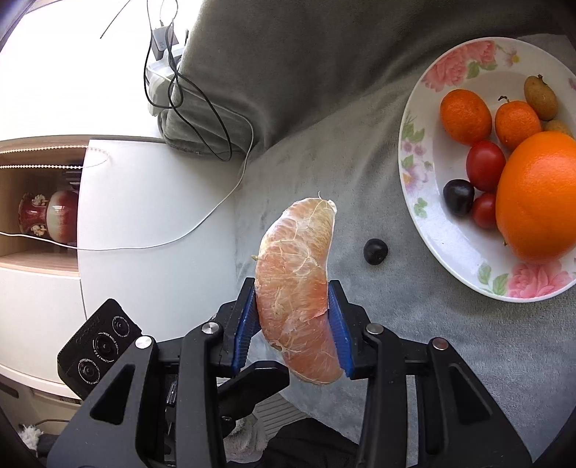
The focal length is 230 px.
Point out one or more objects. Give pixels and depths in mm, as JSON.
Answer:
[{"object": "pomelo segment", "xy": [295, 290], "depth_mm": 104}, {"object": "plate", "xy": [450, 249], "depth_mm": 122}, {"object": "stray dark fruit", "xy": [375, 251], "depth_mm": 188}, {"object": "blanket", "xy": [398, 327], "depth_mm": 175}]

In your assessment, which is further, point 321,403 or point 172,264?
point 172,264

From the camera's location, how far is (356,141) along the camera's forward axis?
22.1 centimetres

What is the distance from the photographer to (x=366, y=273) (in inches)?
8.37

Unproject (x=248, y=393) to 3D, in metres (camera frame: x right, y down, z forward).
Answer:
(-0.017, 0.068, 0.079)

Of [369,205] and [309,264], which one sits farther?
[369,205]

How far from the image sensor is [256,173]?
426mm

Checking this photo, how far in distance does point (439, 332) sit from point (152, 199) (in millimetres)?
524

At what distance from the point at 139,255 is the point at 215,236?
0.18 meters

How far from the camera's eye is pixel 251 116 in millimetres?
332

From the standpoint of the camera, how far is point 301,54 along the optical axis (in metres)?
0.18

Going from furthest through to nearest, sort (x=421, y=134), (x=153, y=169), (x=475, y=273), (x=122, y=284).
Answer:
1. (x=153, y=169)
2. (x=122, y=284)
3. (x=421, y=134)
4. (x=475, y=273)

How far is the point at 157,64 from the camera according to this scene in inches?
10.03

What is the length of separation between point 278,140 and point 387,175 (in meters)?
0.24

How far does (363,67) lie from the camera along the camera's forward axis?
19.1 cm

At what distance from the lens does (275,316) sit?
0.339 feet

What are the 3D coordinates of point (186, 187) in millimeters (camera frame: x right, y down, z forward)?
(-227, -103, 465)

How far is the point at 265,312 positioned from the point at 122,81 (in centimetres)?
61.9
